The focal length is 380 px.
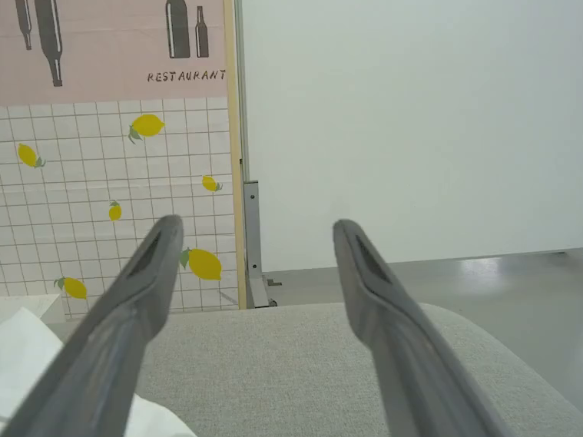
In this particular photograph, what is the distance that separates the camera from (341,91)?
1016mm

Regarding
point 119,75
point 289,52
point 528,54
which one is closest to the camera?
point 119,75

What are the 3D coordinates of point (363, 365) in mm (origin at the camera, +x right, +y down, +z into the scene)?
(69, 142, 385)

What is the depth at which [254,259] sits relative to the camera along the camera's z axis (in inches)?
43.58

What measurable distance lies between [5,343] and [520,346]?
1064mm

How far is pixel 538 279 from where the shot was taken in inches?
50.03

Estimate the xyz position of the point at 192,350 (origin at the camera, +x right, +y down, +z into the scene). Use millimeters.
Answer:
(-103, 137, 389)

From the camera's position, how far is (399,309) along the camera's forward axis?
0.079 meters

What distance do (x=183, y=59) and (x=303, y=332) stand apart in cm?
63.4

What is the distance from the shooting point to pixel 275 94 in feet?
3.242

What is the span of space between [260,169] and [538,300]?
87.1 centimetres

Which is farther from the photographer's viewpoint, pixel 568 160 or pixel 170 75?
pixel 568 160

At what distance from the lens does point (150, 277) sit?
0.081m

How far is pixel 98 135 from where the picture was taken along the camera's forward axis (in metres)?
0.794

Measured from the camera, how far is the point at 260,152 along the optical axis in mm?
1032

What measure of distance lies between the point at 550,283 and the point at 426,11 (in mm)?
897

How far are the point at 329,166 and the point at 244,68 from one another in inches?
13.98

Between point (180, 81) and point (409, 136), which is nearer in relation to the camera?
point (180, 81)

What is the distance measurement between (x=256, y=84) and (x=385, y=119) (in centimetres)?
37.0

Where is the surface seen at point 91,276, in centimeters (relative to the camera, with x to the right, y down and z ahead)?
(-50.3, 14.7, 89.8)

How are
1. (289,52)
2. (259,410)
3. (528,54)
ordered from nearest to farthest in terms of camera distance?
(259,410), (289,52), (528,54)

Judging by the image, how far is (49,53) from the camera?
2.374 feet
